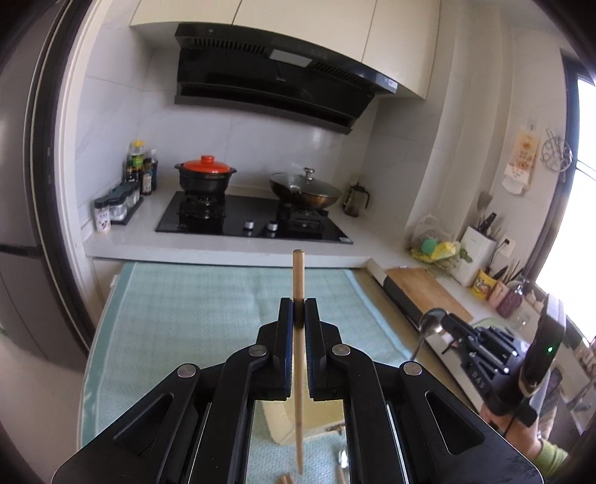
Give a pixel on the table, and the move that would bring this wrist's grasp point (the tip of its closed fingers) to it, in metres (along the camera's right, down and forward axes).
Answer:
(179,309), offset (-0.289, 0.121, 0.372)

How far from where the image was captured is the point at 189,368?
0.06 metres

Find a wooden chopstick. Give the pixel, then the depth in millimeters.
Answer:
(298, 335), 121 millimeters

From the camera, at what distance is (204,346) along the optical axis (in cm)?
43.7

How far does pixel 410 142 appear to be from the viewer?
36.50 inches

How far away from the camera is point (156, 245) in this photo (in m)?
0.60

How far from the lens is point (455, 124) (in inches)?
30.34

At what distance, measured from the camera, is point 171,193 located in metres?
0.98

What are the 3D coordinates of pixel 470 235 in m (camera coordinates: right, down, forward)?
(0.783, -0.050, 0.821)

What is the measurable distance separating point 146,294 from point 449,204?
1.24m

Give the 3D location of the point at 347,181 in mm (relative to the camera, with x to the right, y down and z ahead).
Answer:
(308, -394, 1334)

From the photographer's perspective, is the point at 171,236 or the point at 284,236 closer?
the point at 171,236

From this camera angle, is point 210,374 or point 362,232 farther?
point 362,232

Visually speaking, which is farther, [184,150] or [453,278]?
[184,150]

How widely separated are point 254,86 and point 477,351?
1083 mm

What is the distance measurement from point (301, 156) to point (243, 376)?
1241 mm

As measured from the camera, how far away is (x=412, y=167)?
3.058 feet

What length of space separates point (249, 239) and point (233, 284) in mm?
190

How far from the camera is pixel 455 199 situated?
88.3 centimetres
